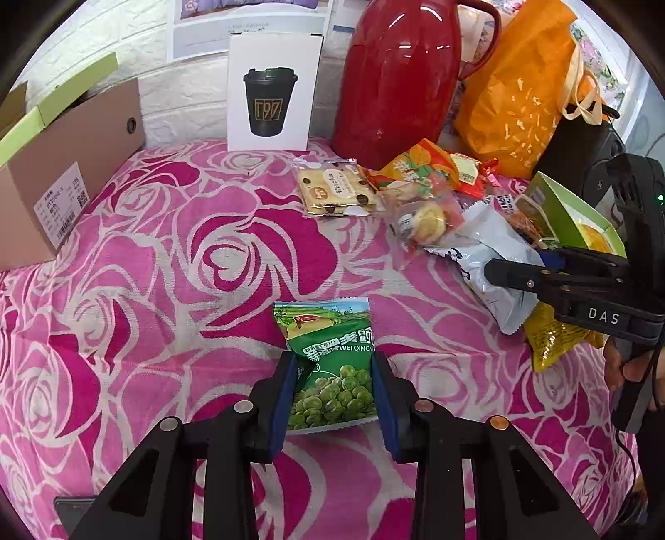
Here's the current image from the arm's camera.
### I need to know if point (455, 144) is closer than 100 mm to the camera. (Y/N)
N

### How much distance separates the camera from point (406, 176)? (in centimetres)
Somewhere near 20.3 cm.

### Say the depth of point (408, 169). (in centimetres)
I'd estimate 20.6 cm.

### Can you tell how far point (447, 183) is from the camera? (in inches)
That's 7.6 in.

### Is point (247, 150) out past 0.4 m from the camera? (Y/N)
N

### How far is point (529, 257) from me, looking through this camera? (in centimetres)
It's about 15.5 cm away.

